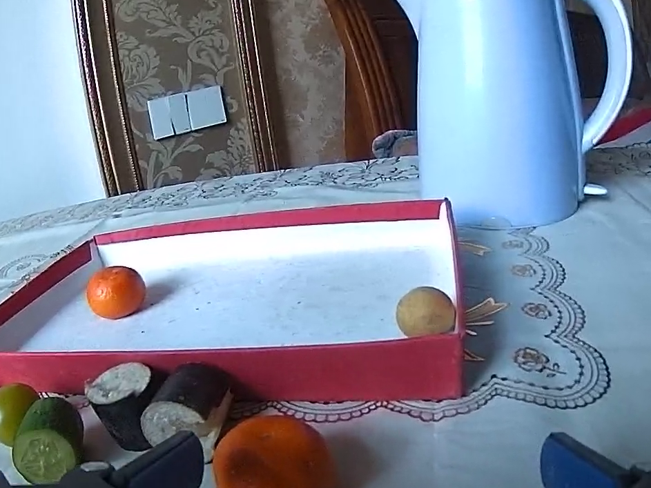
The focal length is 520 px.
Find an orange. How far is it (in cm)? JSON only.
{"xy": [274, 467], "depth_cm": 16.3}
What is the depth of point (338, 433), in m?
0.217
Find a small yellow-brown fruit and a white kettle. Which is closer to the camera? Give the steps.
Small yellow-brown fruit: pixel (423, 312), depth ≈ 25.4 cm
White kettle: pixel (504, 137), depth ≈ 39.3 cm
Compare the depths: 25.4 < 39.3
Answer: small yellow-brown fruit
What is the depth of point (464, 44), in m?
0.374
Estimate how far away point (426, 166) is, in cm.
45.2
